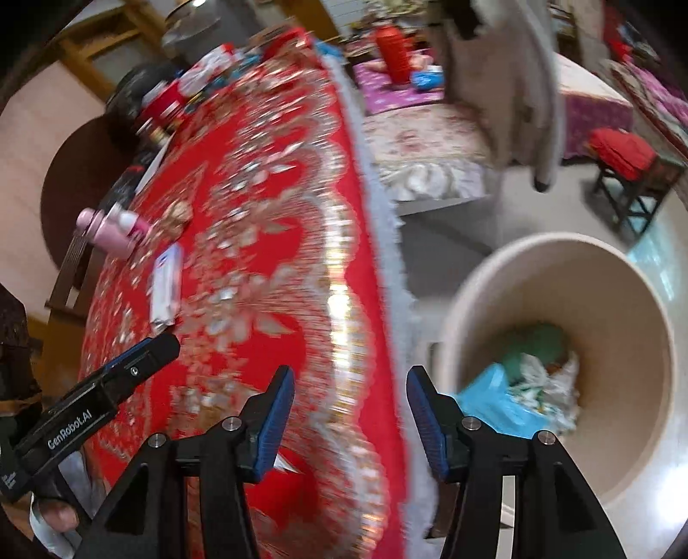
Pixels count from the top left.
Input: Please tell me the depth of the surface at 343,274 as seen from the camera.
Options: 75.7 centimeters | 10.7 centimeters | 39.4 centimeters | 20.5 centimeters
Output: 20.5 centimeters
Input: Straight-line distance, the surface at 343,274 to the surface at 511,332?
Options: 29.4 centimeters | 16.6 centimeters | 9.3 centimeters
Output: 29.4 centimeters
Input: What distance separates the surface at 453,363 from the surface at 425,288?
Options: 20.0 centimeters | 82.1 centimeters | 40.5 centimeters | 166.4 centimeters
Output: 82.1 centimeters
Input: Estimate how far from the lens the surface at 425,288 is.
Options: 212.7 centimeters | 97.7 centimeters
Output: 97.7 centimeters
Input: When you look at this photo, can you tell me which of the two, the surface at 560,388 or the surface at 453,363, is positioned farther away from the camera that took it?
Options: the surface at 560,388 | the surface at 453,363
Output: the surface at 560,388
